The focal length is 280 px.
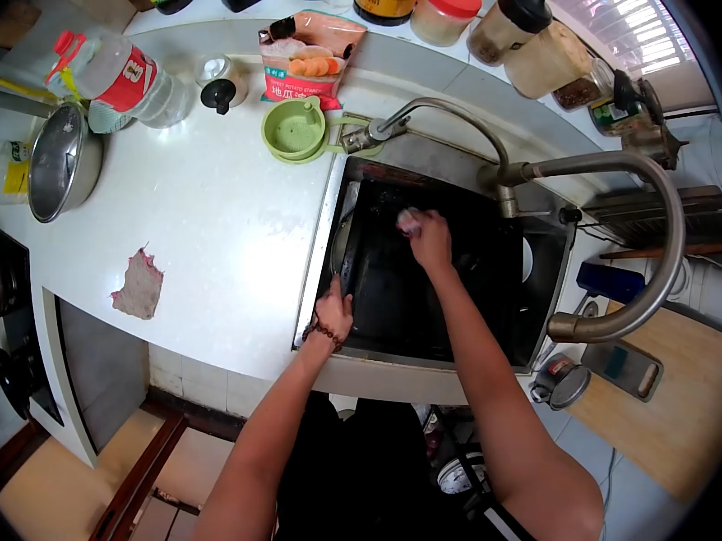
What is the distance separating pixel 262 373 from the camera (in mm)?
505

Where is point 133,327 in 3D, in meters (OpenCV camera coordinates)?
(-0.498, 0.130, 0.449)

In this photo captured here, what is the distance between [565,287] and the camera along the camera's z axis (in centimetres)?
55.4

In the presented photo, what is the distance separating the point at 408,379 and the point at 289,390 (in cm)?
27.0

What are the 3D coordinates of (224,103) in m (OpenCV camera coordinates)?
(-0.173, -0.215, 0.277)

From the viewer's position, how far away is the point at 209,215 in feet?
1.46

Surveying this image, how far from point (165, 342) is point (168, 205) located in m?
0.29

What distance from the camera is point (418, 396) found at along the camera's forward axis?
549mm

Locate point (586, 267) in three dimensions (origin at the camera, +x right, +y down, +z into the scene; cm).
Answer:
(58.0, -0.3, 53.8)

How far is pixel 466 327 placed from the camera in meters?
0.41

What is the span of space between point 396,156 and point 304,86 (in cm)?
20.5

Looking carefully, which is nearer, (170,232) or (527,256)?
(170,232)

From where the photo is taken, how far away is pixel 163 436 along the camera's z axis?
40.58 inches

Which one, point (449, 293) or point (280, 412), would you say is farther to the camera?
point (449, 293)

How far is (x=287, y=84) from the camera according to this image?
33.9cm

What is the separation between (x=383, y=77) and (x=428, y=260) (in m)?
0.34

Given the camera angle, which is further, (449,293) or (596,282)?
(596,282)

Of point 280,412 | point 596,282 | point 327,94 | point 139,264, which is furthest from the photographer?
point 596,282

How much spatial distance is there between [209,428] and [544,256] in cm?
179.5

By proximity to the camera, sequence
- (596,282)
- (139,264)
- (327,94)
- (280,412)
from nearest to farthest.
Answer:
(280,412), (327,94), (139,264), (596,282)

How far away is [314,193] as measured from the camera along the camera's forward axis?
17.87 inches

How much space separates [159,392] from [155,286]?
1.43 m

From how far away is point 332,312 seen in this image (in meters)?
0.49
